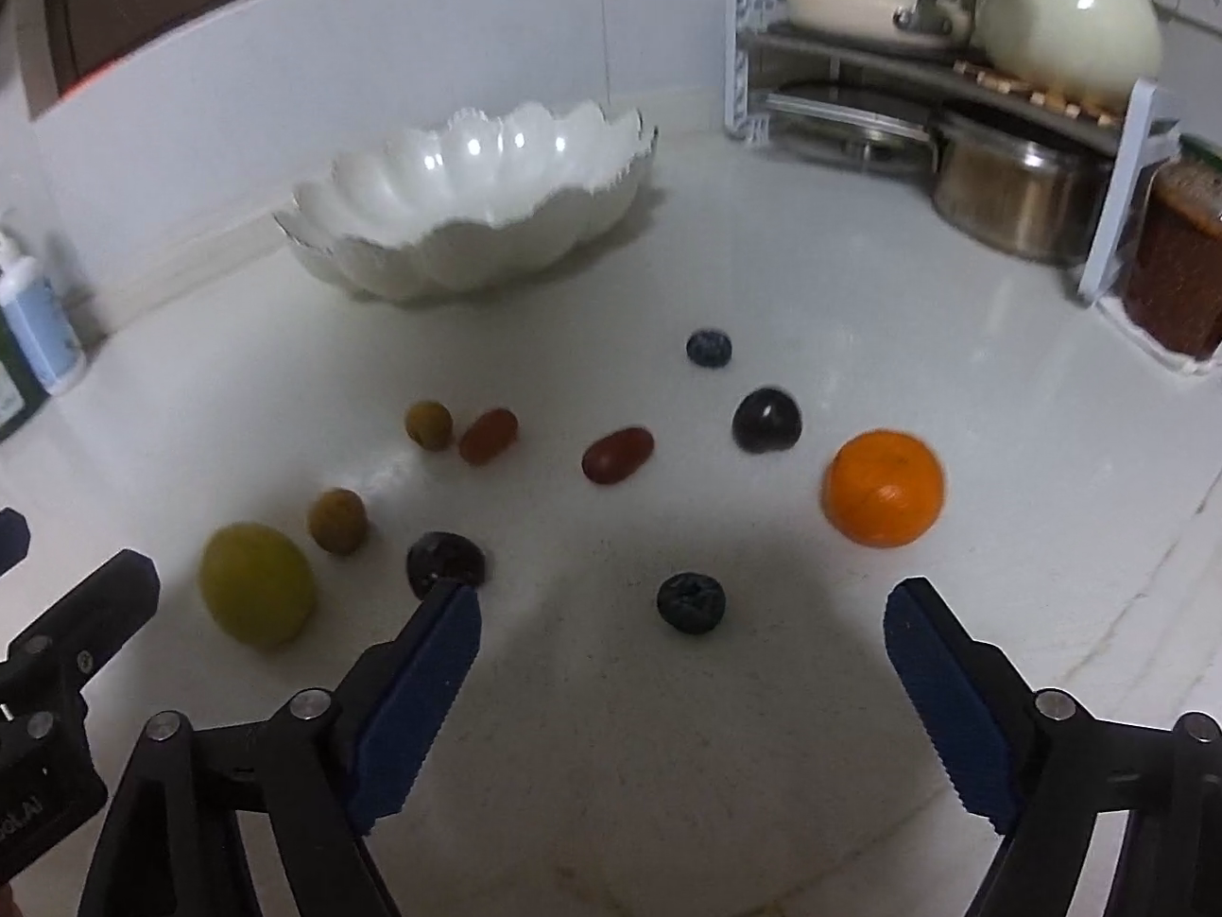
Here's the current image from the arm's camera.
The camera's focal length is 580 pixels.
Question: Estimate the distance that separates the blueberry at [692, 602] and the orange fruit at [886, 487]. (in cm) Just the number.
Answer: 7.8

Question: how wide the blueberry at [692, 602] is in cm? Just the number.
Answer: 2.3

